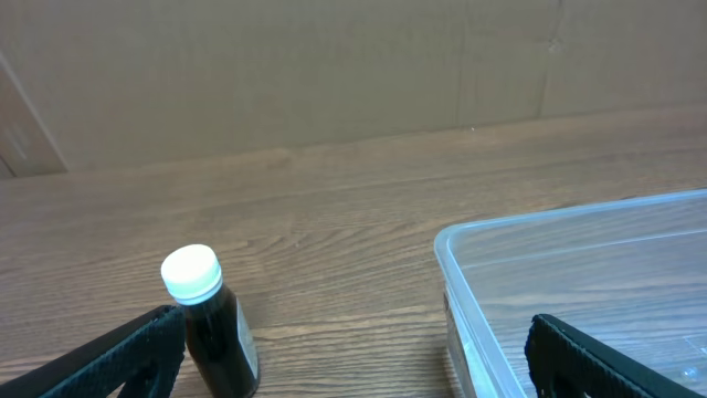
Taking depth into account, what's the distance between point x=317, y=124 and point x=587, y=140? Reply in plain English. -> Measured in 3D, the distance from point x=317, y=124 to point x=587, y=140 is 16.4in.
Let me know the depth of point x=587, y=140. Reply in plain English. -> Point x=587, y=140 is at a depth of 21.0in.
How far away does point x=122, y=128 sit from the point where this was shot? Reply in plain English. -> The camera is separated from point x=122, y=128 by 22.4in.
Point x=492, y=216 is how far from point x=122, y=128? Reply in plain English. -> Point x=122, y=128 and point x=492, y=216 are 22.3in apart.
